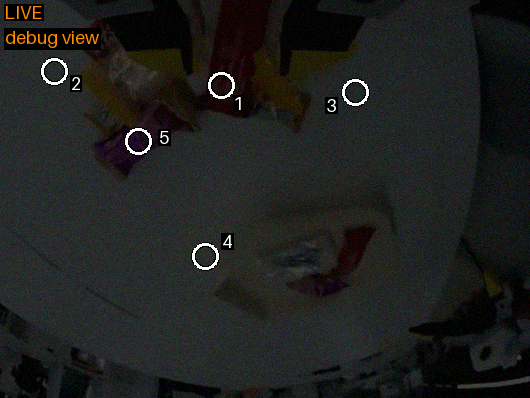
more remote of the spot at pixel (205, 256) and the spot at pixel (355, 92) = the spot at pixel (205, 256)
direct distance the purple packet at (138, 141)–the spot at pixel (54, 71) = 9 centimetres
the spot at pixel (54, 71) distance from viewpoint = 12 centimetres
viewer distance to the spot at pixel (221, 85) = 14 centimetres
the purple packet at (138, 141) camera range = 15 centimetres
